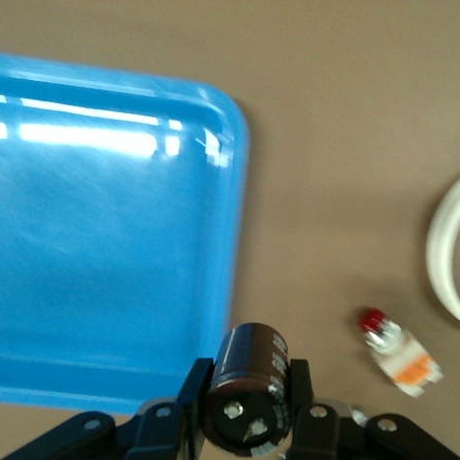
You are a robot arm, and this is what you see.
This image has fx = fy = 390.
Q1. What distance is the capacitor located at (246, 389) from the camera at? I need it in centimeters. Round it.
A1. I'd say 12 cm.

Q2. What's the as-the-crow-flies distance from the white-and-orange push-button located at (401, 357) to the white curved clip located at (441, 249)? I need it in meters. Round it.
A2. Roughly 0.09 m.

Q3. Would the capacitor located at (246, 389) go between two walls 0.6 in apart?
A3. No

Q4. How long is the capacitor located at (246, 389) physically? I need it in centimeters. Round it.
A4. It's 5 cm long.

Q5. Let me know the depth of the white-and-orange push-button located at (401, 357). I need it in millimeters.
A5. About 322 mm from the camera.

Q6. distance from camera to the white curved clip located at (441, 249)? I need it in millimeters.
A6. Maybe 316 mm.

